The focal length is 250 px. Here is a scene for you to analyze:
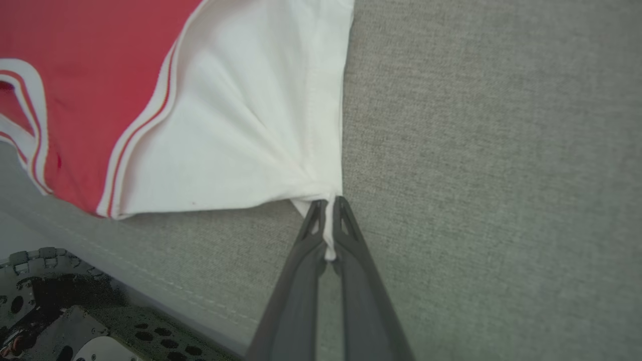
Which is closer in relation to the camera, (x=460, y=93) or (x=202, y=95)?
(x=460, y=93)

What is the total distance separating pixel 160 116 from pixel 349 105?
0.114 metres

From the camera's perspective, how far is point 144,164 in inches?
5.58

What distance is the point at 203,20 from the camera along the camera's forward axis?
0.448 feet

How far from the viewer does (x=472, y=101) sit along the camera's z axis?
0.367ft

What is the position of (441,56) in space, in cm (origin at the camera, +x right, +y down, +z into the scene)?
(5.9, -5.9, 11.6)

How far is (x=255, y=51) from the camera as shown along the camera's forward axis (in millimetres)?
133

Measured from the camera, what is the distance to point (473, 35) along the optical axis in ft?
0.367

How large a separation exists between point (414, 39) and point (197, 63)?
11.9 cm

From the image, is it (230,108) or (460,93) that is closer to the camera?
(460,93)

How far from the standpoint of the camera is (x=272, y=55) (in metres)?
0.131

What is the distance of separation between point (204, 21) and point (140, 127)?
73 mm

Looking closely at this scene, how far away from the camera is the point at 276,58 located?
131 millimetres

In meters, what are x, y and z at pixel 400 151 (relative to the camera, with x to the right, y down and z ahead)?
(0.039, -0.014, 0.118)

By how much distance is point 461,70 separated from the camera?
0.114 meters

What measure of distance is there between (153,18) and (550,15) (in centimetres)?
21.8

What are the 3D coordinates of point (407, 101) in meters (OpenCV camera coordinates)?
(0.043, -0.038, 0.119)

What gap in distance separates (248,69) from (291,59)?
0.083ft

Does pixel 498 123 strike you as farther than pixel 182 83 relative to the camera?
No

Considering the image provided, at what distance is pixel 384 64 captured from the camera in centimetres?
12.2

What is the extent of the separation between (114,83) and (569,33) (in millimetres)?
255
